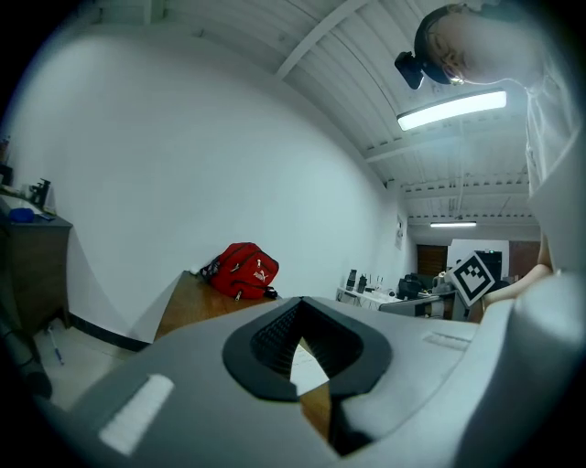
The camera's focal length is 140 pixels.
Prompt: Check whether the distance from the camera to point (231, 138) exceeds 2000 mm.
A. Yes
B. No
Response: B

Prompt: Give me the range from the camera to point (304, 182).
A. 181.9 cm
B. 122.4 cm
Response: B

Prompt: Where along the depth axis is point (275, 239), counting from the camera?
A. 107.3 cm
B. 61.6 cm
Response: A

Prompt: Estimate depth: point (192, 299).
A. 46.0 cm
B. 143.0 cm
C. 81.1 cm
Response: A

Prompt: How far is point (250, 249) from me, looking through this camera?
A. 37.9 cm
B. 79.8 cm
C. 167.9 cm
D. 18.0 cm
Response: B

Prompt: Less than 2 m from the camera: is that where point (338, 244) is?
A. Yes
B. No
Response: A

